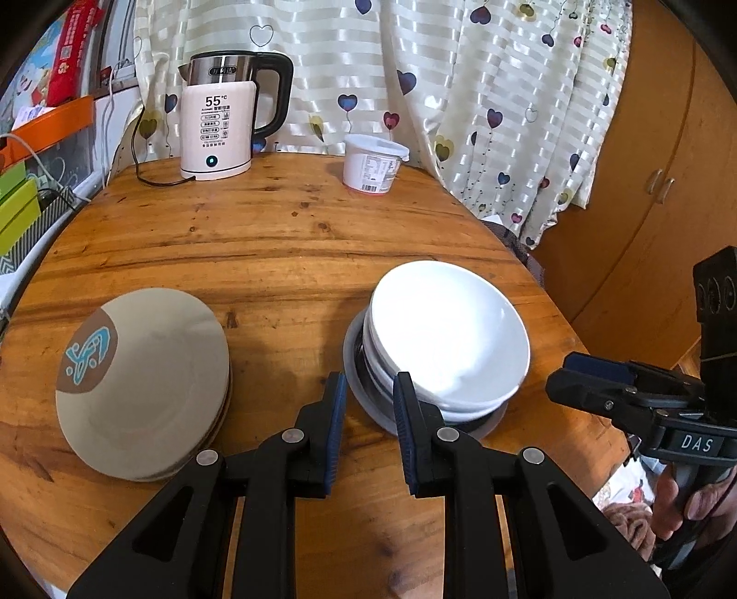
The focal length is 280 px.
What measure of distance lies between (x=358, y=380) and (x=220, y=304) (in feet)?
0.493

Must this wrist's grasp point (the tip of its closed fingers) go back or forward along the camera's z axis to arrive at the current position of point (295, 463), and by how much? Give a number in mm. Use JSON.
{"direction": "back", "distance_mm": 59}

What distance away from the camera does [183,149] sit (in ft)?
1.190

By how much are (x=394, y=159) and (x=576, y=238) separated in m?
0.811

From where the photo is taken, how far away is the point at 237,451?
15.4 cm

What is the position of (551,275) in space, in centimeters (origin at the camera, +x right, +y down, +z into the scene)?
(71.9, -12.7, 92.5)

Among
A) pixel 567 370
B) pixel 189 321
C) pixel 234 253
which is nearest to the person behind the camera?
pixel 567 370

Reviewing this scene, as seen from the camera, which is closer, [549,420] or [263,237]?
[549,420]

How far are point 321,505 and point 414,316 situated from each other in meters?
0.136

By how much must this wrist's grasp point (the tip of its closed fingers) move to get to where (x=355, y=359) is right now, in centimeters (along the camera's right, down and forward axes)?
(-0.7, -0.2, 4.8)

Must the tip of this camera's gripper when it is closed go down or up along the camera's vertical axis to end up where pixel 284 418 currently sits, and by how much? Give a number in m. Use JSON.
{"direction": "down", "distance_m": 0.041}

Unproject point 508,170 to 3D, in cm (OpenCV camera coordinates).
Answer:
(48.9, -47.5, 80.1)

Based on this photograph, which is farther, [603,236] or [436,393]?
[603,236]

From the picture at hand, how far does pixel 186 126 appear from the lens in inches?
12.95

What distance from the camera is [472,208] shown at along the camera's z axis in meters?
0.912

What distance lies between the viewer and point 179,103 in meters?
0.374

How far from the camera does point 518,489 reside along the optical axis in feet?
0.189

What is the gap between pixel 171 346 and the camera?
162mm

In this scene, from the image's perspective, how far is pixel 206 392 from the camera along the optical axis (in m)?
0.144

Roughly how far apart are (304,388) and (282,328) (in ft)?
0.192

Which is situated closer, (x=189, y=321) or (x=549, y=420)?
(x=189, y=321)

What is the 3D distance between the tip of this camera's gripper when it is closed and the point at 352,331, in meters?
0.067

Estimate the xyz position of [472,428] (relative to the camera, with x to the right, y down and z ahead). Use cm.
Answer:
(6.5, 7.3, 15.4)

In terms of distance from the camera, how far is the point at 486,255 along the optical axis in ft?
1.344

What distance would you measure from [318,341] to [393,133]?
0.632m

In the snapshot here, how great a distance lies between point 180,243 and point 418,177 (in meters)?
0.539

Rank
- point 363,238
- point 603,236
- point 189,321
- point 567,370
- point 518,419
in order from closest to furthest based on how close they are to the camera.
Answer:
point 567,370 → point 189,321 → point 518,419 → point 363,238 → point 603,236
